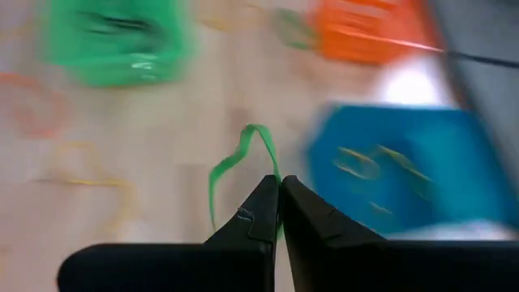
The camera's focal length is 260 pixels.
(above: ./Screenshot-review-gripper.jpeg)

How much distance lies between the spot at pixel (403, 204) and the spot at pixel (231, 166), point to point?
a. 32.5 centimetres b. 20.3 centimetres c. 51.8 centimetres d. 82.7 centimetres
b.
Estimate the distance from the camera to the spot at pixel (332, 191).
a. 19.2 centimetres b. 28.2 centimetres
b.
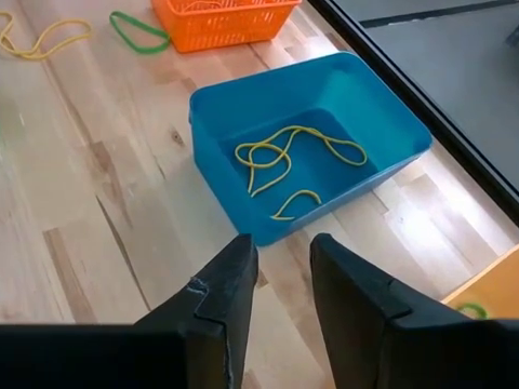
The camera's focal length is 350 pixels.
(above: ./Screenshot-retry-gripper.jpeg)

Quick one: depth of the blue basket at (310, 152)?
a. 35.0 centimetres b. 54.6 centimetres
a.
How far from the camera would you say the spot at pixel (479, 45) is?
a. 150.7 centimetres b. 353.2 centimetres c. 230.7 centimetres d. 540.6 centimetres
c.
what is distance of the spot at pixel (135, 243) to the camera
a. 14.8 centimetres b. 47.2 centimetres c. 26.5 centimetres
c.
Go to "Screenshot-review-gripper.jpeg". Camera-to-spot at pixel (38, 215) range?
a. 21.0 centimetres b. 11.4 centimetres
a.
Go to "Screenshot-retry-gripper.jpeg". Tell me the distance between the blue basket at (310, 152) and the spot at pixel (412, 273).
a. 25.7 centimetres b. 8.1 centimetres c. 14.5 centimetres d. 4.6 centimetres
c.
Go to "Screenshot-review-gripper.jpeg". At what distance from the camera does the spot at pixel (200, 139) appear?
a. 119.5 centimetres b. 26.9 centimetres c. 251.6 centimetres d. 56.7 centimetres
b.
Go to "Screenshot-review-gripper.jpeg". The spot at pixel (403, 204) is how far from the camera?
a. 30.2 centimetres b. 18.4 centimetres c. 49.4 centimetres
a.
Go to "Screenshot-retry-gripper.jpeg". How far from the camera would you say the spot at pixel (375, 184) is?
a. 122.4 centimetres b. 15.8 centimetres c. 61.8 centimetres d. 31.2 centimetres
d.
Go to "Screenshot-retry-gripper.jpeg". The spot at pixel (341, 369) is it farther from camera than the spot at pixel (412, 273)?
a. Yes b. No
b.
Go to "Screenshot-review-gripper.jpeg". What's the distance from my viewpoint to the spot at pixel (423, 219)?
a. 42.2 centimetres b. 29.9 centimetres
b.
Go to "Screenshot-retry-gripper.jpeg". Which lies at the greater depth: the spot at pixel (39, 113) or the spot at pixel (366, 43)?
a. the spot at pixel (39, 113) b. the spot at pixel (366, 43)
b.
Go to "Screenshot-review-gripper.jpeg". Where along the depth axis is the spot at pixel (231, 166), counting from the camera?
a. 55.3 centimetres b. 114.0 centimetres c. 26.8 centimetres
c.
